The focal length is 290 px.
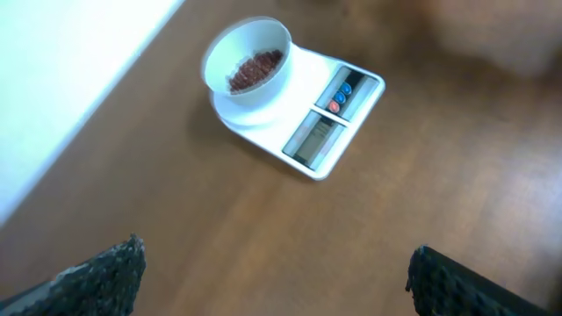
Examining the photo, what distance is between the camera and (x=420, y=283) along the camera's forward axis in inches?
3.70

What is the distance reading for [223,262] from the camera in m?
0.34

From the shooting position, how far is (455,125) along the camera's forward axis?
1.025 ft

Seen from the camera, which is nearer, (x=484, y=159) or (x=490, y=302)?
(x=490, y=302)

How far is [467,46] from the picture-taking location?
346mm

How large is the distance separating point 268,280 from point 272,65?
265 millimetres

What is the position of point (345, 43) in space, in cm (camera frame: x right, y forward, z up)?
(9.4, 41.8, 16.9)

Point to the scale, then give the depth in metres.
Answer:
[327, 132], 0.346 metres

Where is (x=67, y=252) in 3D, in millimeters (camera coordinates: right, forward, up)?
(-336, 442, -147)

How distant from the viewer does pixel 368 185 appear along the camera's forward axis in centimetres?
31.8

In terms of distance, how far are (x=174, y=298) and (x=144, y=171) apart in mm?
208

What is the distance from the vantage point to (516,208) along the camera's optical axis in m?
0.26

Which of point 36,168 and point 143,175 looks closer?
point 143,175

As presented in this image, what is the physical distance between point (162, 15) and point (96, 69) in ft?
0.60

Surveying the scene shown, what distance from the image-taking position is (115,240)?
41.7 cm

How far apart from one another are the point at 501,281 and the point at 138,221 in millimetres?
436

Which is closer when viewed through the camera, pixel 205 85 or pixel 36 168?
pixel 205 85

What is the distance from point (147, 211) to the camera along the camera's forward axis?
0.42 metres
